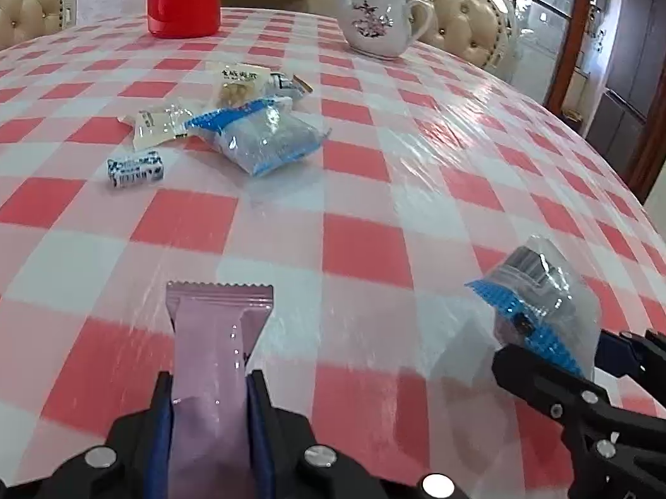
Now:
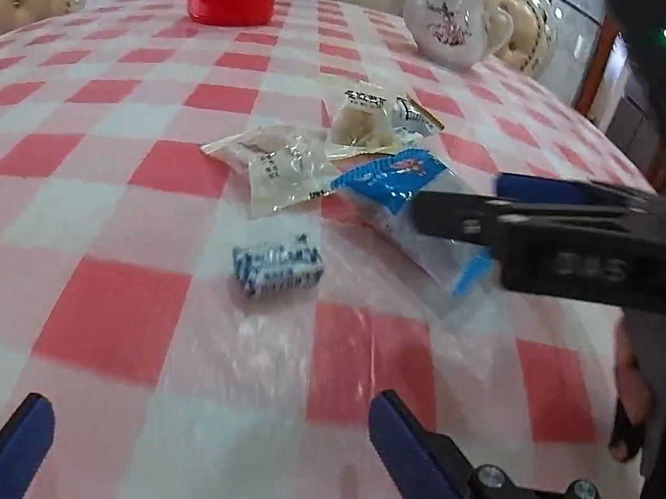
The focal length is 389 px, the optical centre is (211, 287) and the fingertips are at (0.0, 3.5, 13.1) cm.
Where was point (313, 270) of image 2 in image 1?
[154, 167]
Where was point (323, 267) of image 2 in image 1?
[162, 167]
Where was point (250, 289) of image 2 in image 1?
[114, 180]
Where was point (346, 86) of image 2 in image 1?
[226, 68]
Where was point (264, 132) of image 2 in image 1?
[157, 104]
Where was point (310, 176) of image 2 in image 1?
[177, 124]
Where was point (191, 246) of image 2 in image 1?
[92, 167]
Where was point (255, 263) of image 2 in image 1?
[118, 166]
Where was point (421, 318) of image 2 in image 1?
[234, 196]
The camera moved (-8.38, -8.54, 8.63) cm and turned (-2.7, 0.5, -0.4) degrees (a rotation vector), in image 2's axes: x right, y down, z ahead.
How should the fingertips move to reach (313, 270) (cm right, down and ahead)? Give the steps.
Match in image 1: (154, 167)
Lens distortion: small
Corrected for the turn = (154, 167) rotated by (2.7, -0.5, 0.4) degrees = (151, 146)
Disparity in x = 151 - 313 = -162 px
Pixels from centre = 151 - 211 = -60 px
Depth = (focal length · move right - pixels from centre · move ahead) / disparity = (389 · (-8.38) - (-60) · 8.63) / (-162) = (-3259.82 - (-517.8)) / (-162) = -2742.02 / (-162) = 16.9 cm
Right of the camera = (x - centre x) · depth / focal length = (313 - 211) · 16.9 / 389 = 4.4 cm
Down from the camera = (y - centre y) · depth / focal length = (270 - 287) · 16.9 / 389 = -0.7 cm
Offset = (right, down, depth) - fingertips = (4.4, -0.7, 16.9) - (0.0, 3.5, 13.1) = (4.4, -4.2, 3.8) cm
Between the fingers? no
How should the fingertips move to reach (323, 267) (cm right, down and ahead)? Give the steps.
Match in image 1: (162, 167)
Lens distortion: small
Corrected for the turn = (162, 167) rotated by (2.7, -0.5, 0.4) degrees = (159, 146)
Disparity in x = 159 - 323 = -164 px
Pixels from centre = 159 - 211 = -52 px
Depth = (focal length · move right - pixels from centre · move ahead) / disparity = (389 · (-8.38) - (-52) · 8.63) / (-164) = (-3259.82 - (-448.76)) / (-164) = -2811.06 / (-164) = 17.1 cm
Right of the camera ≈ 5.1 cm
Down from the camera ≈ -0.9 cm
Offset = (right, down, depth) - fingertips = (5.1, -0.9, 17.1) - (0.0, 3.5, 13.1) = (5.1, -4.4, 4.0) cm
Between the fingers? no
